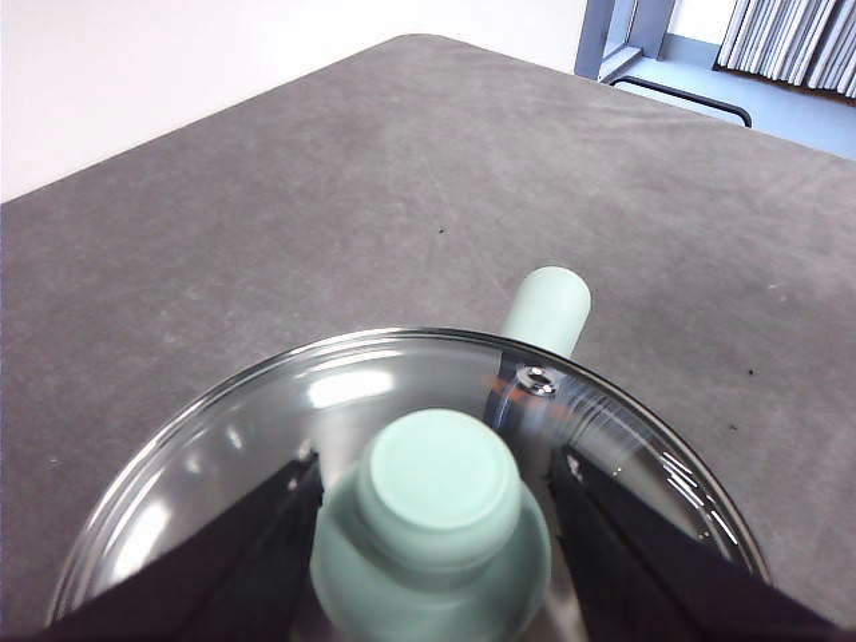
Operator: Robot self-check: advance 9 cm in gripper direction; still short of the lid @ 323,395? Reply YES or NO.
Robot: NO
Operator: distance left right from fingers to the lid @ 323,395? Report lengths in centimetres.
Robot: left 3.3
